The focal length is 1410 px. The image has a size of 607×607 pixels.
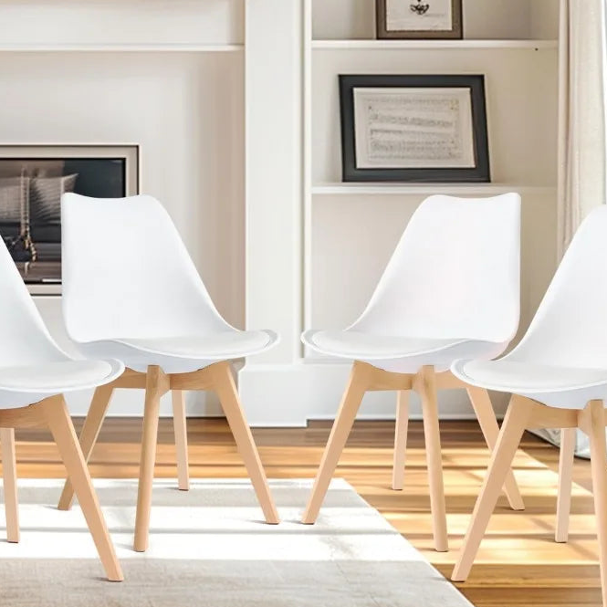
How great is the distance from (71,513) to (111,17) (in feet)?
6.53

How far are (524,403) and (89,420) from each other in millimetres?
1200

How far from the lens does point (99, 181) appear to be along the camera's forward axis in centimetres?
508

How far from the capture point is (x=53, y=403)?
9.68 ft

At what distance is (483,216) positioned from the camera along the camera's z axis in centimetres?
379

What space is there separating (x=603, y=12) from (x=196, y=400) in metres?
2.01

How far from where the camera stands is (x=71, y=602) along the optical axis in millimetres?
2819

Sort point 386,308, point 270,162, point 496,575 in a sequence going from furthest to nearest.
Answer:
point 270,162 → point 386,308 → point 496,575

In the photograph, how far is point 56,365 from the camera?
10.5 feet

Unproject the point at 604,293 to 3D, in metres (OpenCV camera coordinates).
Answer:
(0.72, -0.02, 3.36)

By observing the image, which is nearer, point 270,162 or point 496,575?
point 496,575

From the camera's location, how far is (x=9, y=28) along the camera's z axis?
4837mm

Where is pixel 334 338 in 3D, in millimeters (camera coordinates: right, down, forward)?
(80, 89, 3637)

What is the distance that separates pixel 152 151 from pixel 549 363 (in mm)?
2209

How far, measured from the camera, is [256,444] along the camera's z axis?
182 inches

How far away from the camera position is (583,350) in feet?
11.0

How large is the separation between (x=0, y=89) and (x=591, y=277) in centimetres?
256

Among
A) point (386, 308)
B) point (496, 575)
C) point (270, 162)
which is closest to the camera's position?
point (496, 575)

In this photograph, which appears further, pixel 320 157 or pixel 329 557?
pixel 320 157

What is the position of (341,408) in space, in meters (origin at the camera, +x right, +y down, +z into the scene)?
(0.10, 0.26, 3.51)

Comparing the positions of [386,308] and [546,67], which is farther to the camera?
[546,67]

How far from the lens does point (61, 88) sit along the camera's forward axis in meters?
5.08

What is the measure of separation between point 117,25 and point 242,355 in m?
1.85
